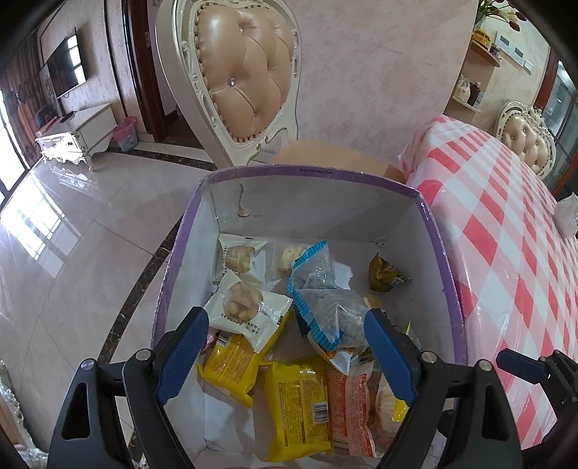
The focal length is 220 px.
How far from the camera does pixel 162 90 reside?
1263 mm

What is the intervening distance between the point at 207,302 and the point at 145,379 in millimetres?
171

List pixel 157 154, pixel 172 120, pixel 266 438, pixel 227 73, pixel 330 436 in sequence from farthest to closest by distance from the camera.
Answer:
pixel 172 120 → pixel 157 154 → pixel 227 73 → pixel 266 438 → pixel 330 436

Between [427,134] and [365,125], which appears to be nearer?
[427,134]

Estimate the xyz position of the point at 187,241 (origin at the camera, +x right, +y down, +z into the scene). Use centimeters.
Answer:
(-8.4, -0.6, 17.9)

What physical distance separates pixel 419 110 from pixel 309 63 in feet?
1.810

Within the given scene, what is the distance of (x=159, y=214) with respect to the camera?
1.093m

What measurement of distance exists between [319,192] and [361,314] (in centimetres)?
13.6

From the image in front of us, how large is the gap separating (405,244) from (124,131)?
6.546 feet

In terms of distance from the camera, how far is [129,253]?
94.8 cm

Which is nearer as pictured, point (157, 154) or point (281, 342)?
point (281, 342)

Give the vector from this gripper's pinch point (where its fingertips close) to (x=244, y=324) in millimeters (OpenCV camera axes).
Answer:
(-36, 33, 60)

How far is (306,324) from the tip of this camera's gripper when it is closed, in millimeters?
88

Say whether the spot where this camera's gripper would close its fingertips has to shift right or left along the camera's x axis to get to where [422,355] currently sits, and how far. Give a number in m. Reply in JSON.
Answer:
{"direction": "right", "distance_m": 0.052}

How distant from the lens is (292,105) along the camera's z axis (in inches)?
24.60

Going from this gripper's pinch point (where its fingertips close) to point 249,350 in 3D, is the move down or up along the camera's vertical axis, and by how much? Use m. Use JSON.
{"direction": "down", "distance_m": 0.061}

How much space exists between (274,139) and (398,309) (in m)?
0.625

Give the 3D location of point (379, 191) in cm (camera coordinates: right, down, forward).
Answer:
(10.4, -6.4, 22.7)

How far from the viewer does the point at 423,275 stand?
204 millimetres

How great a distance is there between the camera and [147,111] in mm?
1253

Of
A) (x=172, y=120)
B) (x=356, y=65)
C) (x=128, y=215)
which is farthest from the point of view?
(x=172, y=120)

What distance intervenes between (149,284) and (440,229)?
1.060 meters

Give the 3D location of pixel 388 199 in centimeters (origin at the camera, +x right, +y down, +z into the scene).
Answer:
(11.8, -5.6, 23.3)

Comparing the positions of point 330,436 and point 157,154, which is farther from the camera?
point 157,154

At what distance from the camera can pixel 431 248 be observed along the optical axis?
0.629 ft

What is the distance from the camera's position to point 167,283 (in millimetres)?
154

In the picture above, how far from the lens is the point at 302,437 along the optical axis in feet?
0.505
